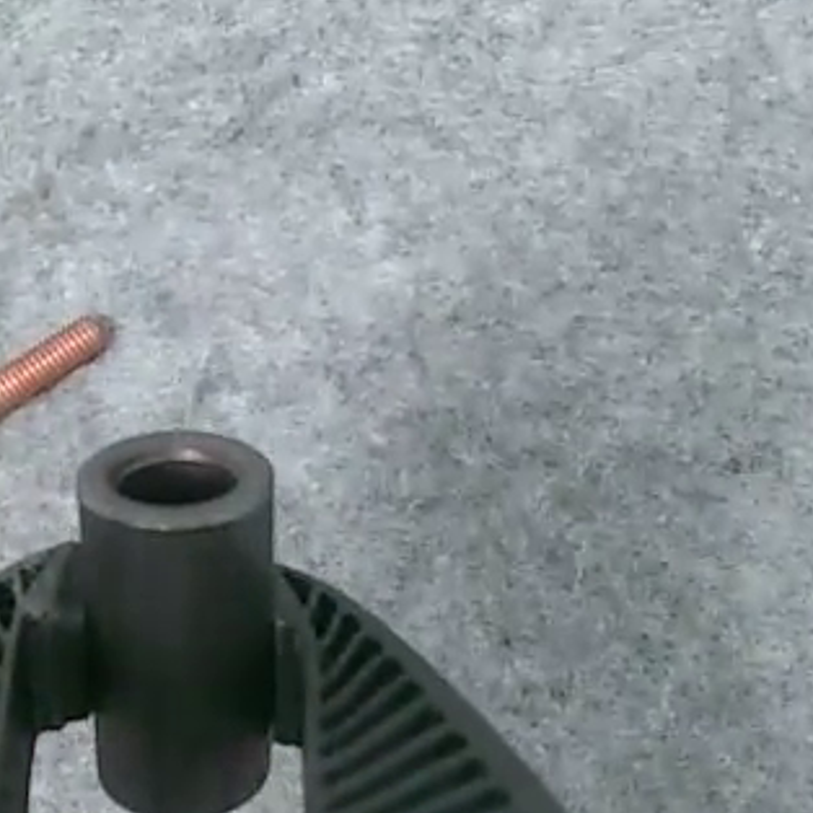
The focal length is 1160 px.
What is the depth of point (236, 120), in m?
0.287
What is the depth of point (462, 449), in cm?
24.2
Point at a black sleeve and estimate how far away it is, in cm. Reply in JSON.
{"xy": [177, 687], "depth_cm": 12.0}
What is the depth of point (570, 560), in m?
0.229
